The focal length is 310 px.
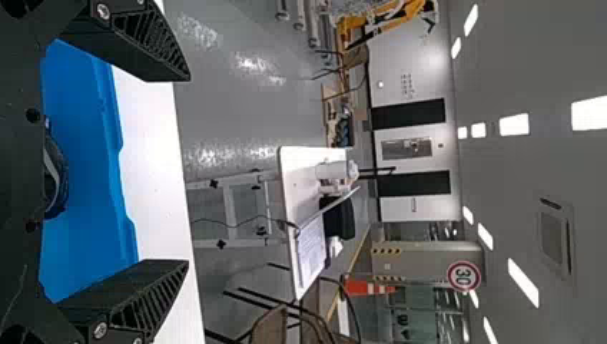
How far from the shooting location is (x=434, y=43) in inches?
333.58

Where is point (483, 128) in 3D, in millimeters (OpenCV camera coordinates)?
(3643, -867, 6260)

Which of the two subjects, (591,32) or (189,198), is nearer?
(189,198)

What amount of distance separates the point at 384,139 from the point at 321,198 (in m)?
8.053

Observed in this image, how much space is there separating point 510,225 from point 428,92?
473.4 cm

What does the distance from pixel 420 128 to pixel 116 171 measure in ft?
30.675

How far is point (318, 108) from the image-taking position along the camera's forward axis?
4404mm

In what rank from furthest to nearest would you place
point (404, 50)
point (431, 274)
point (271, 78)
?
point (404, 50) > point (431, 274) > point (271, 78)

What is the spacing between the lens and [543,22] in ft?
11.530

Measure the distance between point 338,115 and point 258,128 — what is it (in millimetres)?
2913

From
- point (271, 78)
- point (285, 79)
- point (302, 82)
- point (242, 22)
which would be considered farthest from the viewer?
point (302, 82)

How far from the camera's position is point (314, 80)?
428.7cm

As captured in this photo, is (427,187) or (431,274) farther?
(427,187)

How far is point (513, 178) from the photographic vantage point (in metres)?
4.798

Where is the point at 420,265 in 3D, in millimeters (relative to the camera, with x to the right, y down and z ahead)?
(2851, 2333, 7573)

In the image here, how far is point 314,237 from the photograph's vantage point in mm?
1397

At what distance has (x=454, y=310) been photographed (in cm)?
884.9

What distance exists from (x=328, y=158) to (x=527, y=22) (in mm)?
3926

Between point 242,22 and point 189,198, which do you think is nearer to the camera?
point 189,198

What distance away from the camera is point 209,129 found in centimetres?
197.5

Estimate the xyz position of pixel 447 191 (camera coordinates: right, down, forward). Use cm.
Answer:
(410.4, 58.7, 883.9)

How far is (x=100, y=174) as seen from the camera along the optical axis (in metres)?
0.340

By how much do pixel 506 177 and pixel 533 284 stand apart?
172.5 centimetres
